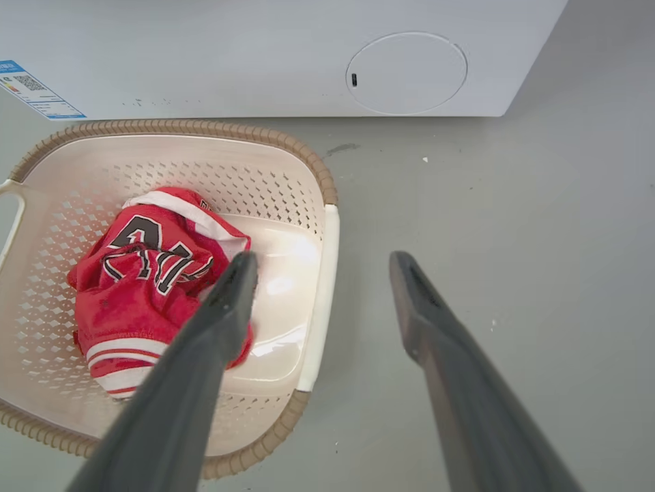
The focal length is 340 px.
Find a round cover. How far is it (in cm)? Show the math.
Position in the image: (407, 73)
Edges: (346, 77), (466, 70)
Apparent size = sqrt((466 - 346)^2 + (77 - 70)^2) = 120 px
Physical size ≈ 11.7 cm
Distance = focal length * physical size / apparent size = 340 * 11.7 / 120 = 33.1 cm
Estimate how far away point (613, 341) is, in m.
0.32
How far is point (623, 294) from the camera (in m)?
0.33
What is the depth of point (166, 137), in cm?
29.6
